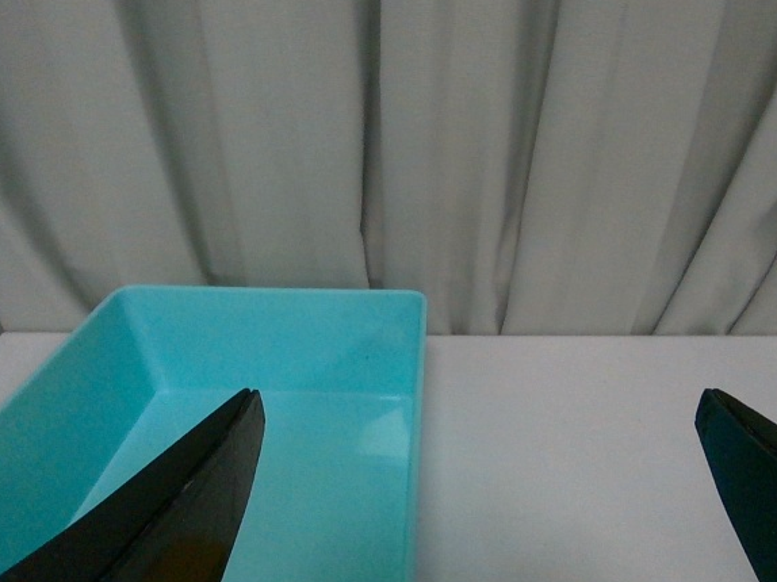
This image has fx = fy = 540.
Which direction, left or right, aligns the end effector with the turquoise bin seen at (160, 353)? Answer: Left.
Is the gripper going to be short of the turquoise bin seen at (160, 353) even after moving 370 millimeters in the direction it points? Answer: No.
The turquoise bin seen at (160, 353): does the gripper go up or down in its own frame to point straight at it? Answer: Down.
